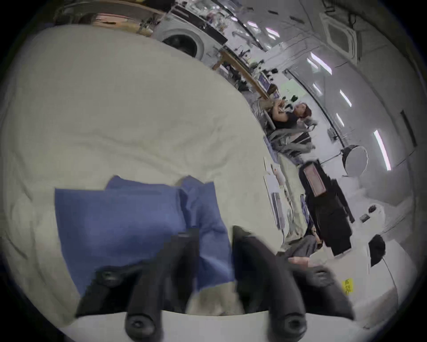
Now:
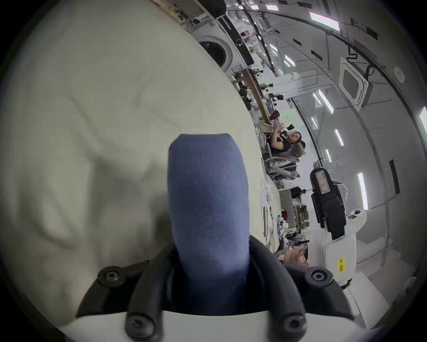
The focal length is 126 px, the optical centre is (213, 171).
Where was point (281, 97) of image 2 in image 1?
[276, 71]
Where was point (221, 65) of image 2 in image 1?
[194, 55]
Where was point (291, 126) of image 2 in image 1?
[295, 97]
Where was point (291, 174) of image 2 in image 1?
[306, 147]
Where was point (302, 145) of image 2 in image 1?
[310, 115]
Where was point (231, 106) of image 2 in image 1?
[204, 87]
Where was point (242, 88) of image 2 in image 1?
[235, 73]
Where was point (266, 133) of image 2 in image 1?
[266, 108]
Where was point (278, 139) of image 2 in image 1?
[280, 111]
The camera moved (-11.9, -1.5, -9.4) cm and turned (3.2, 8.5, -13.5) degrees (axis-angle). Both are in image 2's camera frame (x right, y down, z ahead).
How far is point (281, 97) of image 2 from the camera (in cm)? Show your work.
In image 1: (276, 71)
Lens distortion: too large to triangulate
Estimated depth ≈ 337.2 cm
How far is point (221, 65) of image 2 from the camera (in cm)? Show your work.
In image 1: (194, 55)
Lens distortion: too large to triangulate
Estimated depth ≈ 93.7 cm
